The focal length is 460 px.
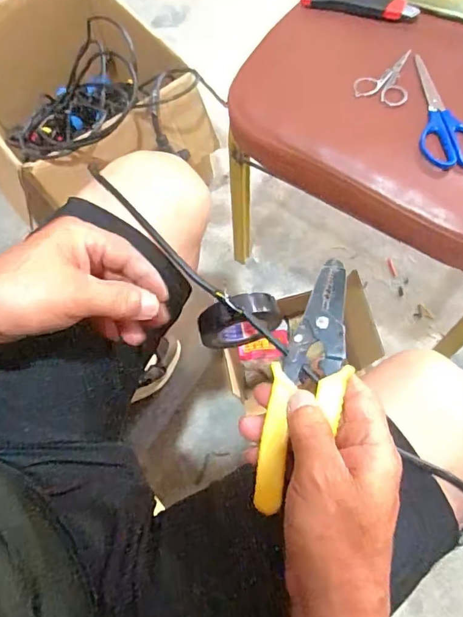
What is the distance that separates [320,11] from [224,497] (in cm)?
53.9

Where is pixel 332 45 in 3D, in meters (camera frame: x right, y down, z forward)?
(0.118, -0.306, 0.501)

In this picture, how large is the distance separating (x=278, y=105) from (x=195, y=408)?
21.11 inches

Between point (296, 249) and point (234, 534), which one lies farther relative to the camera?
point (296, 249)

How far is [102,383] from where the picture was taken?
446mm

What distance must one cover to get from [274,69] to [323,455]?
426mm

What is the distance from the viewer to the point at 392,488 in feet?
0.897

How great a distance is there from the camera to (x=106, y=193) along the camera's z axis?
16.65 inches

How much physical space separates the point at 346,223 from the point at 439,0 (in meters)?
0.438

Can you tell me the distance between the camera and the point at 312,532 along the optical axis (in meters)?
0.261

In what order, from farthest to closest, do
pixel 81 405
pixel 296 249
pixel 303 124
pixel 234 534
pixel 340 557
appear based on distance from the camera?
pixel 296 249 → pixel 303 124 → pixel 81 405 → pixel 234 534 → pixel 340 557

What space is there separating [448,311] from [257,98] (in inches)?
21.83

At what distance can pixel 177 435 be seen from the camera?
0.824m

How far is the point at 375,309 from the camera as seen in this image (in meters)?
0.852

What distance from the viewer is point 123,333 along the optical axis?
0.372 m

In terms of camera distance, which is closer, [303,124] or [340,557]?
[340,557]

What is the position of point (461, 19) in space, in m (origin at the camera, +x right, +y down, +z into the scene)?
(0.280, -0.351, 0.506)

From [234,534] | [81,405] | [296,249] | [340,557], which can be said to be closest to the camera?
[340,557]

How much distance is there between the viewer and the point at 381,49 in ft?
1.610

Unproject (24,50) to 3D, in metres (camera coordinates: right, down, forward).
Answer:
(-0.383, -0.480, 0.841)

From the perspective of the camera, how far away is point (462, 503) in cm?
33.7

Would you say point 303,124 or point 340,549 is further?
point 303,124

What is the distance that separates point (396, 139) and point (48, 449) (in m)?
0.429
